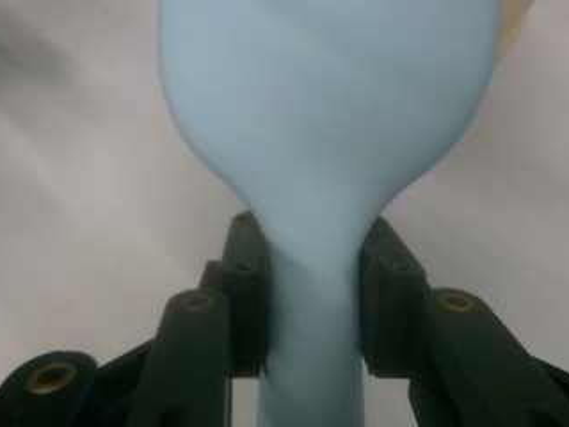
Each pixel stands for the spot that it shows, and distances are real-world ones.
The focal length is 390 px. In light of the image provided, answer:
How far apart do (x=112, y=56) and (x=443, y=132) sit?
0.779 ft

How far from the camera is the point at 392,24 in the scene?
2.84 inches

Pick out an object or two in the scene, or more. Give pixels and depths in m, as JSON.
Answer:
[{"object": "blue brush", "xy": [322, 134], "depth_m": 0.078}]

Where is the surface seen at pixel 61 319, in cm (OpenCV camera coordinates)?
(-11.4, 5.4, 19.2)

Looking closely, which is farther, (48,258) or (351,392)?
(48,258)

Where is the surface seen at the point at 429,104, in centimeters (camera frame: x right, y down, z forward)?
(2.9, -2.2, 7.8)

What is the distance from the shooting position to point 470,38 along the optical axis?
7.6cm

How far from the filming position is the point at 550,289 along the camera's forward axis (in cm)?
17.1

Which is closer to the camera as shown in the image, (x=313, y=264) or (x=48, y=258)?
(x=313, y=264)

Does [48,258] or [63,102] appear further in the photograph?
[63,102]

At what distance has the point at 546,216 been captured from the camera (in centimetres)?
18.2

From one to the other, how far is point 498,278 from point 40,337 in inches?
8.74

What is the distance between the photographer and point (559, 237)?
178 mm

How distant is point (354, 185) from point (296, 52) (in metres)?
0.03

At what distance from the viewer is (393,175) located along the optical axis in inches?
3.27

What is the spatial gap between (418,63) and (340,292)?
0.05m

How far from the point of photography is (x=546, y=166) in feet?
0.62

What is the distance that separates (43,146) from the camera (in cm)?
23.0
